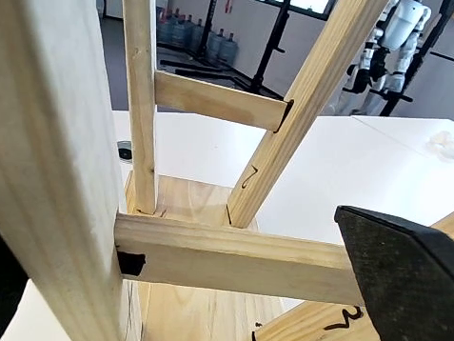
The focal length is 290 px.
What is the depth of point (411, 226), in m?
0.072
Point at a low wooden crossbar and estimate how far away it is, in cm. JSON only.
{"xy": [232, 257], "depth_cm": 8.5}
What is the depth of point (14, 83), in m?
0.054
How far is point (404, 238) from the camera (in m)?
0.069
